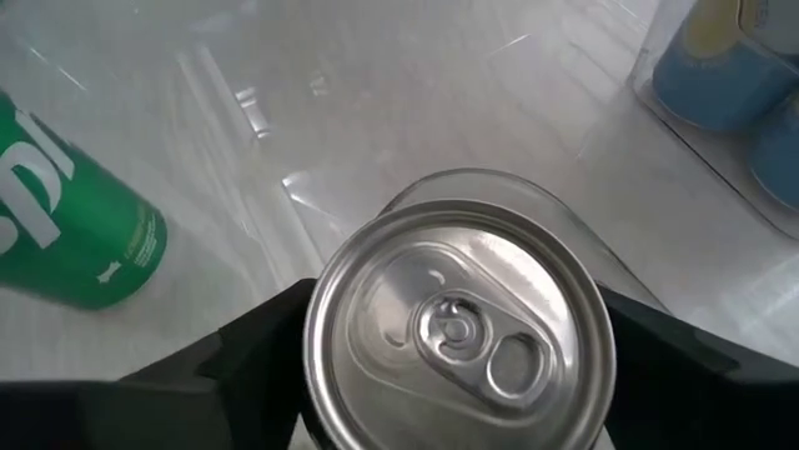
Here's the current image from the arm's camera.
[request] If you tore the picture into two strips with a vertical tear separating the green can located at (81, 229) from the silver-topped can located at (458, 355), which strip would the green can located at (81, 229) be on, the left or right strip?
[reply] Left
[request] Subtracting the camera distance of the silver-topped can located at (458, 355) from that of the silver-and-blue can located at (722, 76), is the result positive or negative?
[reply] Positive
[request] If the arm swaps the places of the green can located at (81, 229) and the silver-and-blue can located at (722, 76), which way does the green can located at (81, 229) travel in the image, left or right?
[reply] Right
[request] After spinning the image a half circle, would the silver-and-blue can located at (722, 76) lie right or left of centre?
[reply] Left
